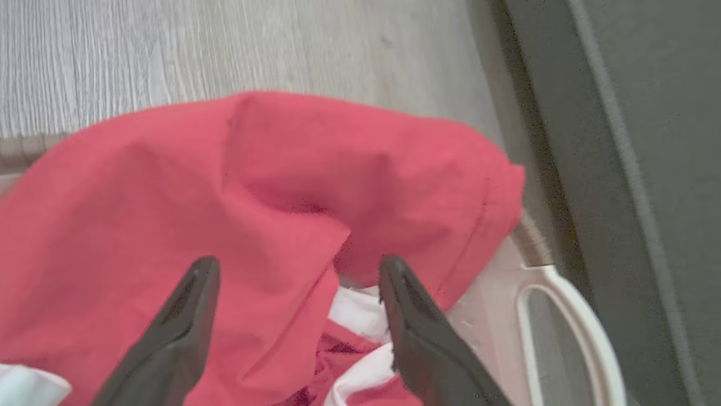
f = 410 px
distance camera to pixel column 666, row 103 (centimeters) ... 29.2
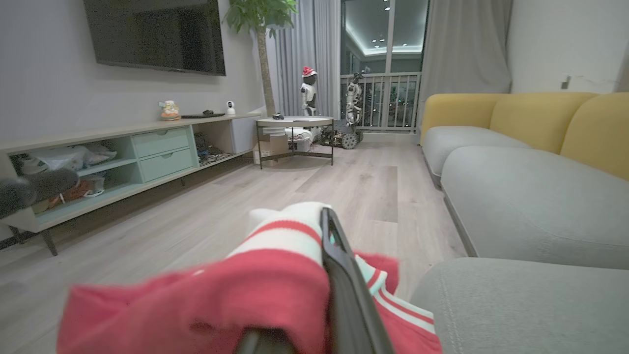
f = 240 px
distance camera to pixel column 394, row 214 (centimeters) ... 142.6
